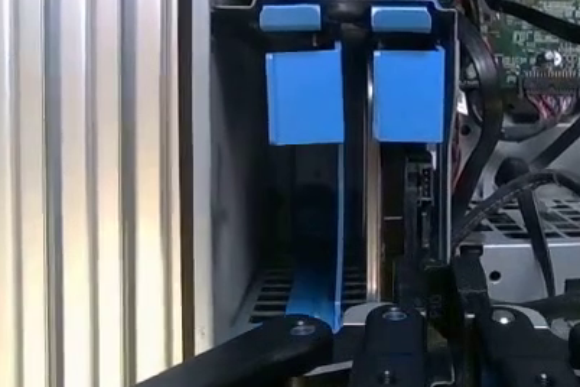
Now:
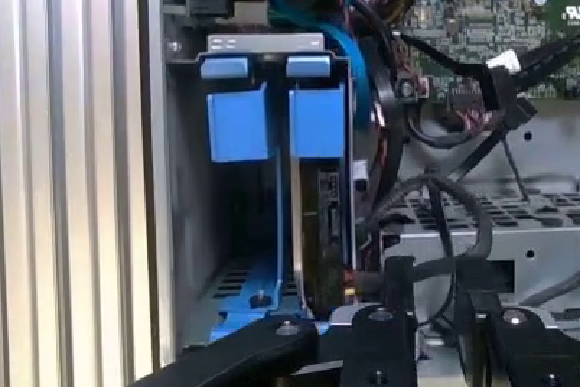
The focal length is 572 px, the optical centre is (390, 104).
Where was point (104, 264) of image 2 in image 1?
[105, 271]
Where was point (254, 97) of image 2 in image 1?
[328, 58]
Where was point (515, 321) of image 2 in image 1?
on the gripper
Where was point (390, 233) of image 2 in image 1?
[469, 242]
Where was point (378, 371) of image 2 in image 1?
on the gripper
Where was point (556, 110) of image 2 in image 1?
out of view
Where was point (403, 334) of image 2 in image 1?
on the gripper
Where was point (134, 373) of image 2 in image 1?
out of view
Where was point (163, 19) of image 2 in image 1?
out of view
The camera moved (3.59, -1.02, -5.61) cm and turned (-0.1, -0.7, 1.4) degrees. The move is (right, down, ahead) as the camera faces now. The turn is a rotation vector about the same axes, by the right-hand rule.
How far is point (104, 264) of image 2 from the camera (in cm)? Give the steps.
Match in image 1: (105, 271)
Lens distortion: small
Without the rotation = (105, 271) rotated by (0.1, 0.7, -1.4) degrees = (118, 276)
Parallax in x = 118 - 104 = 14 px
Pixels from centre = 118 - 390 = -272 px
Depth = (focal length * move right - pixels from centre * move ahead) / parallax = (572 * 3.59 - (-272) * (-5.61)) / 14 = (2053.48 - 1525.92) / 14 = 527.56 / 14 = 37.7 cm
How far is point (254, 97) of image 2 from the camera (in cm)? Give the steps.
Match in image 1: (328, 58)
Lens distortion: small
Without the rotation = (328, 58) rotated by (0.1, 0.7, -1.4) degrees = (334, 58)
Parallax in x = 334 - 254 = 80 px
Pixels from centre = 334 - 390 = -56 px
Depth = (focal length * move right - pixels from centre * move ahead) / parallax = (572 * 3.59 - (-56) * (-5.61)) / 80 = (2053.48 - 314.16) / 80 = 1739.32 / 80 = 21.7 cm
